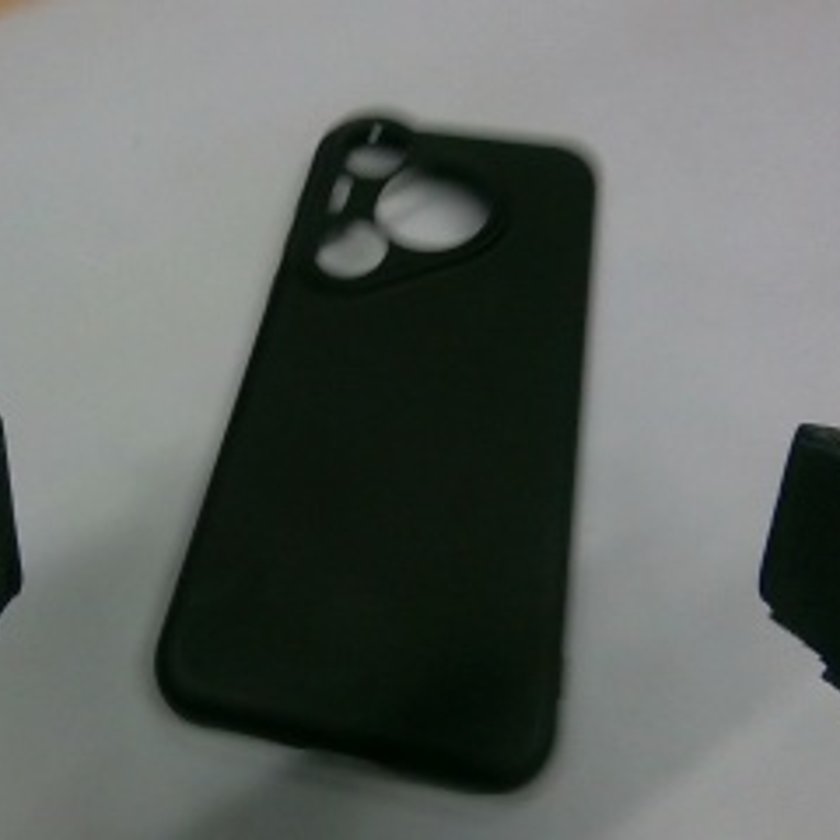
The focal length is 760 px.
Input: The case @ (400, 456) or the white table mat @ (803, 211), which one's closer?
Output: In the depth comparison of the white table mat @ (803, 211) and the case @ (400, 456), the closer one is the case.
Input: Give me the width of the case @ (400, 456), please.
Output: The case @ (400, 456) measures 0.076 m across.
